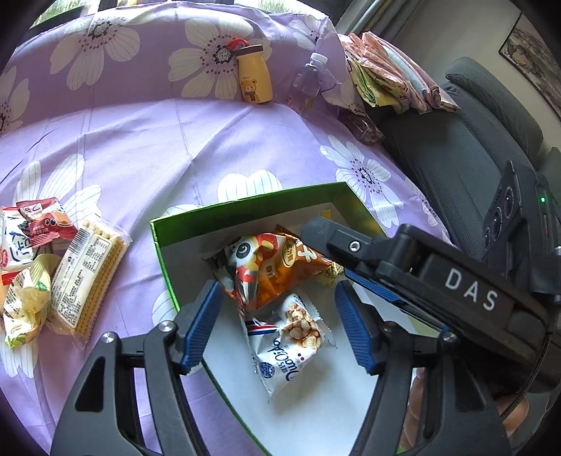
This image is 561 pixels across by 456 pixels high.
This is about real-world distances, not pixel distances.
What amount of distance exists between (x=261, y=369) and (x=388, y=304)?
6.93 inches

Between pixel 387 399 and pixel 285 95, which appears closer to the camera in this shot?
pixel 387 399

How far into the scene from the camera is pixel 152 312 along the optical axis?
0.488 feet

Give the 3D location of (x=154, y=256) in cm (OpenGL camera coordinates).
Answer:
(-11.8, -2.5, -17.6)

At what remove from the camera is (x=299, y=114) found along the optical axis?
45.2cm

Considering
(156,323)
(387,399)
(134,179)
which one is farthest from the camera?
(134,179)

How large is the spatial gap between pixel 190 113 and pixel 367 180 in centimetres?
37.8

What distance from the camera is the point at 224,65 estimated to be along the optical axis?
36.2 centimetres

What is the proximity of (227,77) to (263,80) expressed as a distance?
8.3 centimetres

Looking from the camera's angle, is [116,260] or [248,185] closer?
[116,260]

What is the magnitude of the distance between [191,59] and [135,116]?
7.61 inches

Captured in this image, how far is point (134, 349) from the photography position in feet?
0.20

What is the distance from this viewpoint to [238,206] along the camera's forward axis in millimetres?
164

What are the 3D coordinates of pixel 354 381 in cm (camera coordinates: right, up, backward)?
(7.7, -16.0, -17.6)

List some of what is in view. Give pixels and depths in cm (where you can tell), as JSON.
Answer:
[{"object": "wafers", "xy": [83, 276]}, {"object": "panda bag", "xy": [276, 270], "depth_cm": 16.7}, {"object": "box", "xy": [245, 207], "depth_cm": 17.1}]

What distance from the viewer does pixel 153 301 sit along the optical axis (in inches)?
6.08

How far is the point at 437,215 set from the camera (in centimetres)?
53.8

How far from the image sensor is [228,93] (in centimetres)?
40.9
